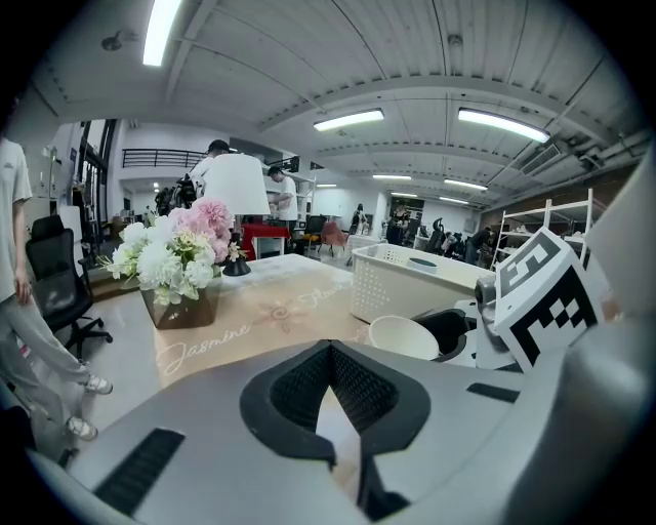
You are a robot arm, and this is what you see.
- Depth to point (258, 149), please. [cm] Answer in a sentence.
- As far as I can tell, point (258, 149) is 372 cm from the camera.
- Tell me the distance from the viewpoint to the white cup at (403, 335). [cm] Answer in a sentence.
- The white cup at (403, 335) appears at a camera distance of 17 cm.
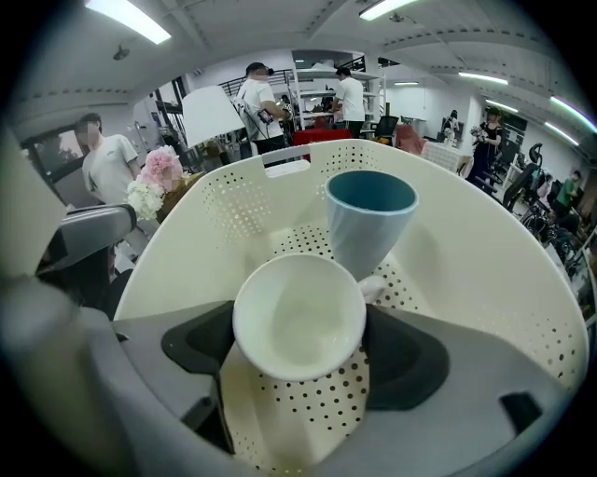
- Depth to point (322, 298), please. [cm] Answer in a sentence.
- As far as I can tell, point (322, 298) is 8 cm from the camera.
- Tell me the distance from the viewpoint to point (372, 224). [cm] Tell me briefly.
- Point (372, 224) appears at a camera distance of 9 cm.
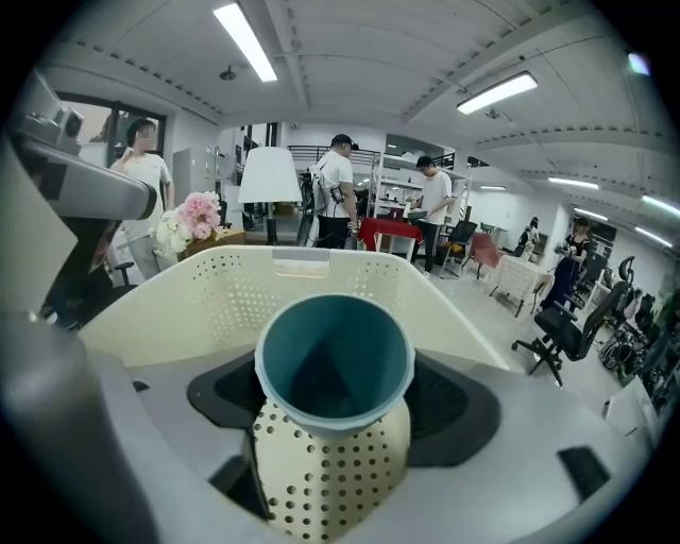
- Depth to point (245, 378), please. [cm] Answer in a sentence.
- As far as I can tell, point (245, 378) is 5 cm from the camera.
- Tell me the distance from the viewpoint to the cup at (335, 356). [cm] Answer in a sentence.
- The cup at (335, 356) appears at a camera distance of 10 cm.
